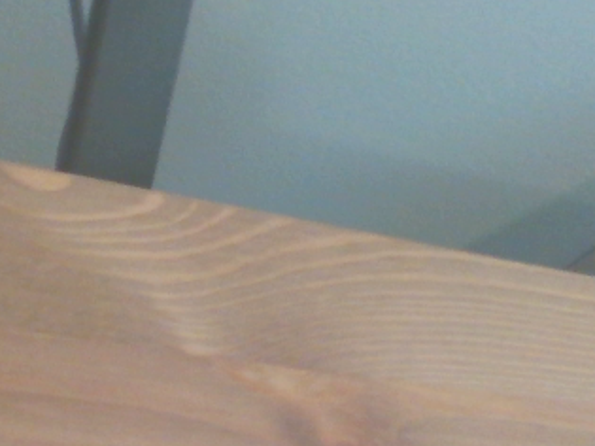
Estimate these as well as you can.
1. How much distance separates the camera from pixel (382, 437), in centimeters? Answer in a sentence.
Pixel (382, 437) has a depth from the camera of 28.9cm.
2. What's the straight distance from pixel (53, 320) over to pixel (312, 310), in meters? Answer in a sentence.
The distance from pixel (53, 320) to pixel (312, 310) is 0.071m.
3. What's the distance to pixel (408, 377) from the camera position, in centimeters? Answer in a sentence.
The z-distance from the camera to pixel (408, 377) is 30.4cm.
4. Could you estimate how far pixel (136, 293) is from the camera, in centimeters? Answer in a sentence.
The depth of pixel (136, 293) is 27.6cm.
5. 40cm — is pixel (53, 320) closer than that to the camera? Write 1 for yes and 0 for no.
1
